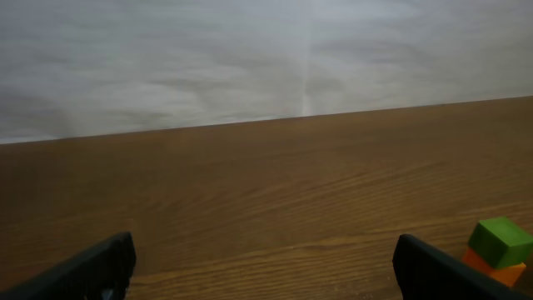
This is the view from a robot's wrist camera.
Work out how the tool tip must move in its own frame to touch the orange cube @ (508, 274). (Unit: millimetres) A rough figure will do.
right by 196 mm, then down by 114 mm, then forward by 93 mm
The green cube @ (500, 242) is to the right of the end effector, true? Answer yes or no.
yes
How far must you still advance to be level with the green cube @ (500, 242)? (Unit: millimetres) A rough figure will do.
95 mm
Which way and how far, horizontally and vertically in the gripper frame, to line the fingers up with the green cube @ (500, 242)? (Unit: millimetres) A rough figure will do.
right by 181 mm, then down by 82 mm
